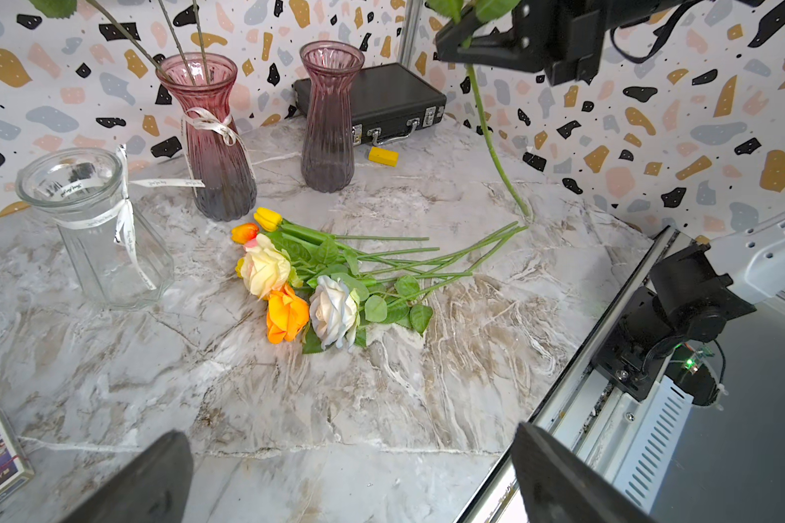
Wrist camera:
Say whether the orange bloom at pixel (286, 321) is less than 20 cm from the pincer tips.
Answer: No
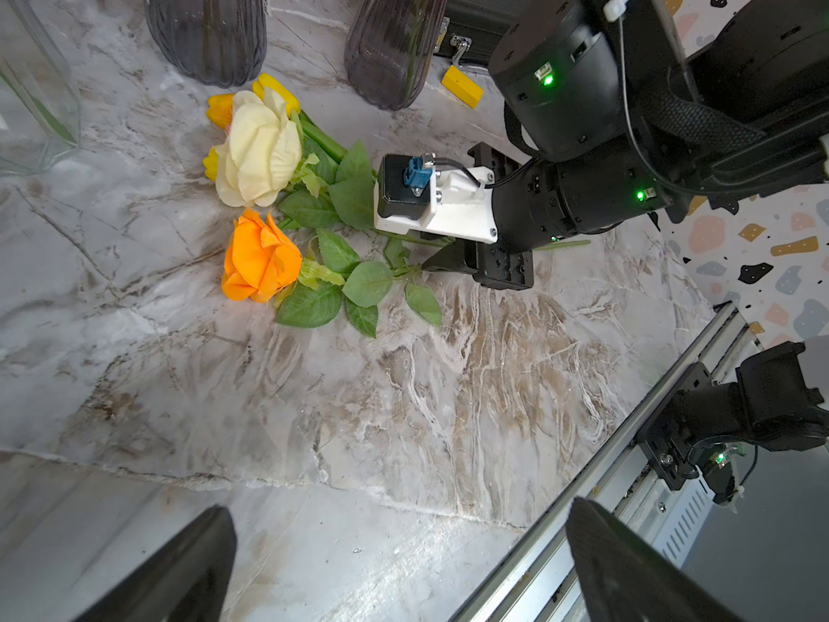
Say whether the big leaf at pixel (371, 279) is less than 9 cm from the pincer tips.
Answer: No
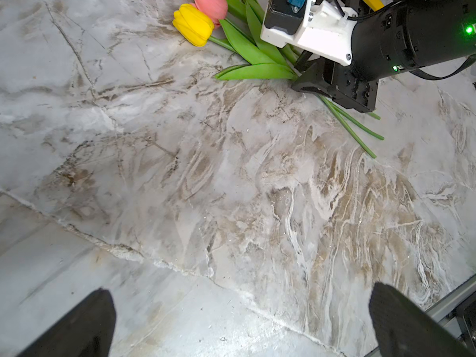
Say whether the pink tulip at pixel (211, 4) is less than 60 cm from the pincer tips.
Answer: Yes
